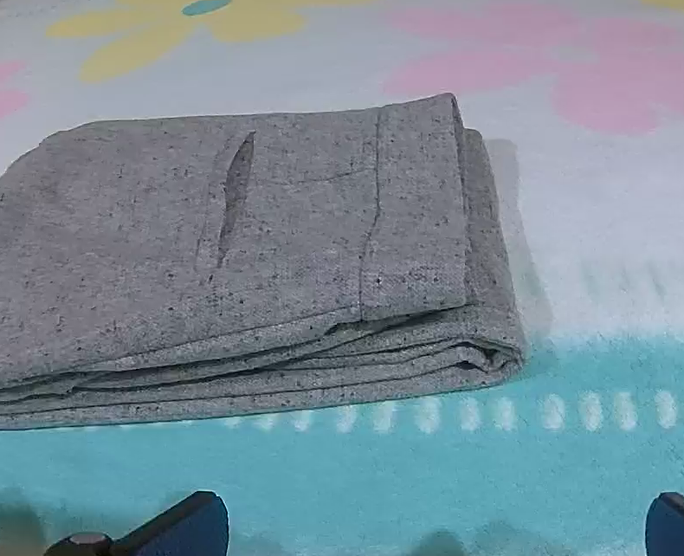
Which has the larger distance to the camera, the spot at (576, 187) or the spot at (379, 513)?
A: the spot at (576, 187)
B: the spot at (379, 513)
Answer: A: the spot at (576, 187)
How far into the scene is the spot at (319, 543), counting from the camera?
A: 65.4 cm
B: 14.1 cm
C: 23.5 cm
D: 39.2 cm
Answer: C: 23.5 cm
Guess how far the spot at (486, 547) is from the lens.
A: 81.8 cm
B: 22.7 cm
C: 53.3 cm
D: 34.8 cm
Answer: B: 22.7 cm
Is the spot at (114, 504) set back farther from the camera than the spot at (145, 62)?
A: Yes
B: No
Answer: B: No
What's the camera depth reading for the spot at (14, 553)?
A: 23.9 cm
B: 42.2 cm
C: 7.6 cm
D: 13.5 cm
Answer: A: 23.9 cm
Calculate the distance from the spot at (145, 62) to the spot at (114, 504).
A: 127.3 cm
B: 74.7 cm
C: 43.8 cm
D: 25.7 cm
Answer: C: 43.8 cm
